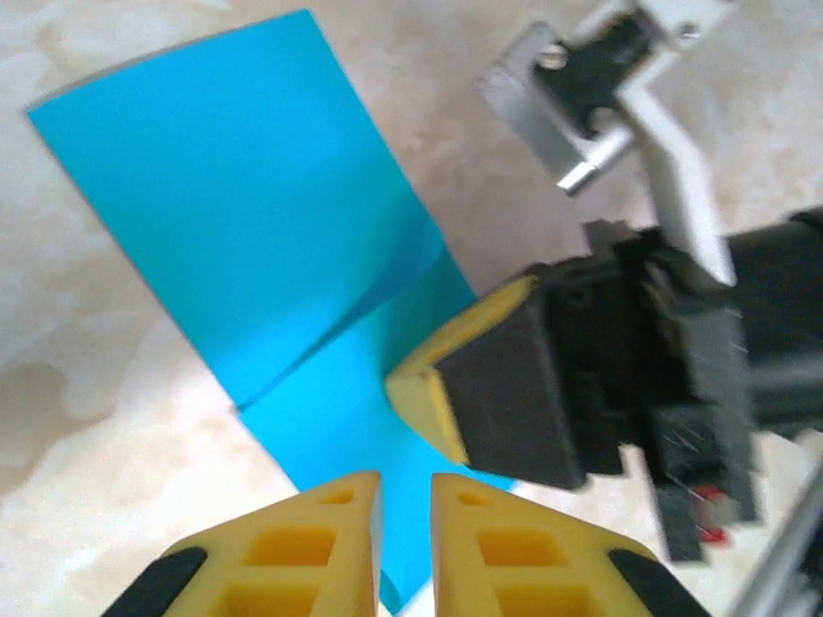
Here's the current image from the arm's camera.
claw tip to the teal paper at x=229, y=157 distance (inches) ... 4.9
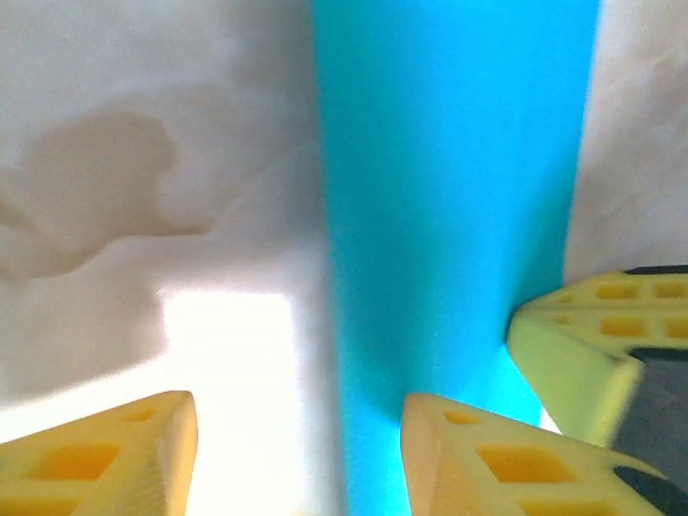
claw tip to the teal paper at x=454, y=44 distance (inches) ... 3.3
